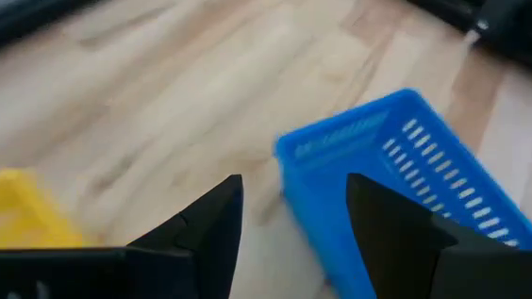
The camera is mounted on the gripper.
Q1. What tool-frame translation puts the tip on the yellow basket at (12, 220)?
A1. left by 13.2 cm, down by 3.3 cm, forward by 2.6 cm

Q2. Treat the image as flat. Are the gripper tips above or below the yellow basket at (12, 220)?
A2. above

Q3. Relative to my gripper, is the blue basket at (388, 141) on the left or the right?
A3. right

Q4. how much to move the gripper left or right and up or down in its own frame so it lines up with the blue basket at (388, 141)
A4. right by 8.5 cm, down by 3.0 cm

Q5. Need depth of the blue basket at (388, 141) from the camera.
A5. 23.8 cm

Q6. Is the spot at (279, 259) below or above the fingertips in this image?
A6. below

